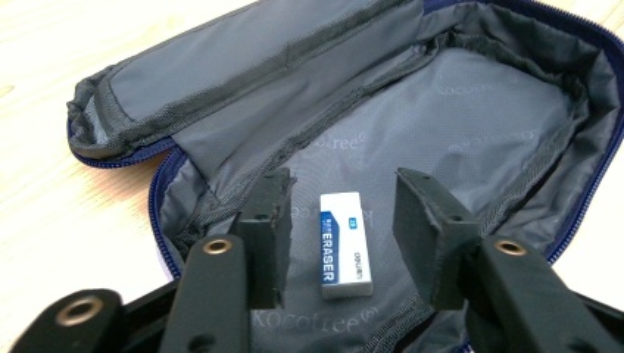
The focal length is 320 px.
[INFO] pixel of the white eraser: 342,244
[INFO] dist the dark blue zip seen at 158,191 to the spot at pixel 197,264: 6.5 centimeters
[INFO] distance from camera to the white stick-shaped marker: Can't see any white stick-shaped marker
